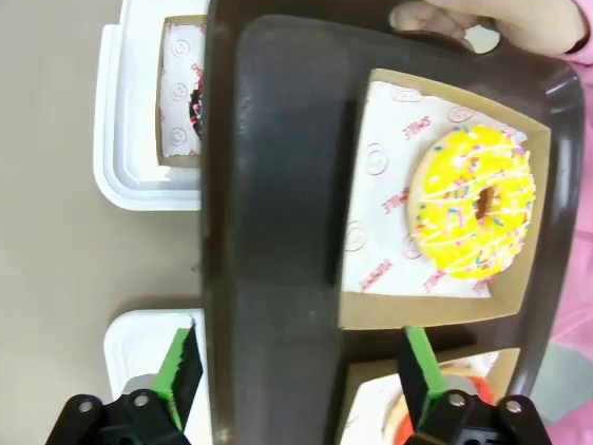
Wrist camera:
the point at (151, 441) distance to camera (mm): 75
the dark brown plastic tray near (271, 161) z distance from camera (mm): 193
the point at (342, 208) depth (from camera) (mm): 209
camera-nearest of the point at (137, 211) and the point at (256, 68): point at (256, 68)
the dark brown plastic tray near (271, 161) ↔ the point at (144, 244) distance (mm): 237
